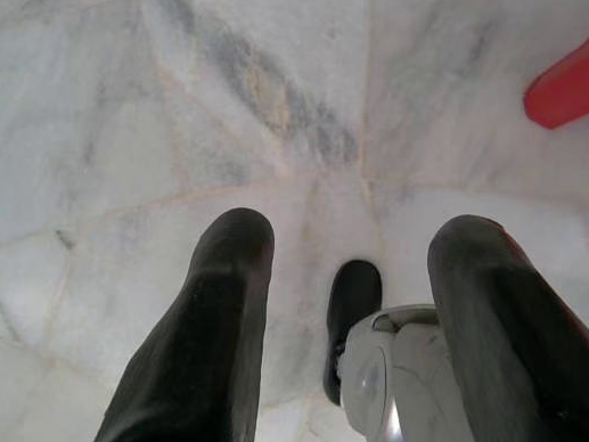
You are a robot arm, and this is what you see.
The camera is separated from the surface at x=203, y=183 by 0.670 m.
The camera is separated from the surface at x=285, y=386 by 0.643 m.
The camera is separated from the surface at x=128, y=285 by 0.667 m.
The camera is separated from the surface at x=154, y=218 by 0.672 m.
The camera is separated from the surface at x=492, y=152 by 0.655 m.
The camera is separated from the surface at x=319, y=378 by 0.642 m.
